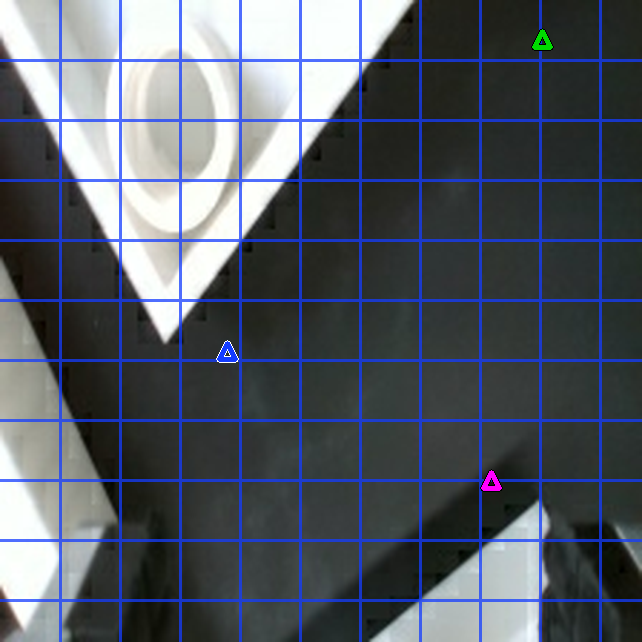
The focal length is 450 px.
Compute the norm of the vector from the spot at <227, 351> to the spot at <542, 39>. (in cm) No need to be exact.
13
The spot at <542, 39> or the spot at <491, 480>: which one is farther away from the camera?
spot at <491, 480>
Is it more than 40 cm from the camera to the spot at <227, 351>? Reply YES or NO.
NO
